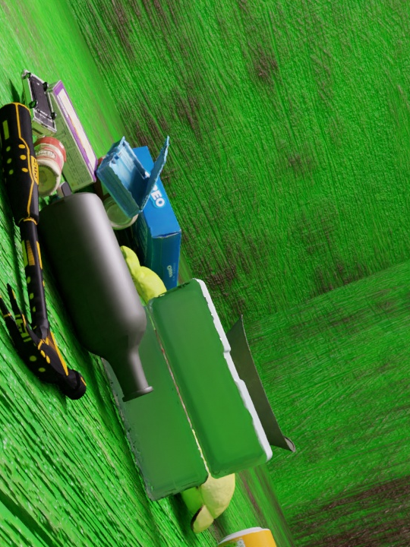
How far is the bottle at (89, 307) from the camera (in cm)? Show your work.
Edge pixels: (63, 196), (140, 396)
Real size ≈ 21.3 cm
Size in the image = √((140 − 63)² + (396 − 196)²) = 214 px
Focal length ≈ 700 px
Depth = focal length × real size ÷ size in the image = 700 × 21.3 ÷ 214 = 69.7 cm
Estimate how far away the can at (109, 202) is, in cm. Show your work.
Edge pixels: (93, 184), (135, 222)
Real size ≈ 9.7 cm
Size in the image = √((135 − 93)² + (222 − 184)²) = 57 px
Depth = focal length × real size ÷ size in the image = 700 × 9.7 ÷ 57 = 119.1 cm
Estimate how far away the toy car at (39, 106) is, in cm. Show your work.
Edge pixels: (27, 70), (43, 135)
Real size ≈ 8.5 cm
Size in the image = √((43 − 27)² + (135 − 70)²) = 67 px
Depth = focal length × real size ÷ size in the image = 700 × 8.5 ÷ 67 = 88.8 cm
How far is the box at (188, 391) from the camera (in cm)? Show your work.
Edge pixels: (158, 297), (223, 476)
Real size ≈ 19.6 cm
Size in the image = √((223 − 158)² + (476 − 297)²) = 190 px
Depth = focal length × real size ÷ size in the image = 700 × 19.6 ÷ 190 = 72.2 cm
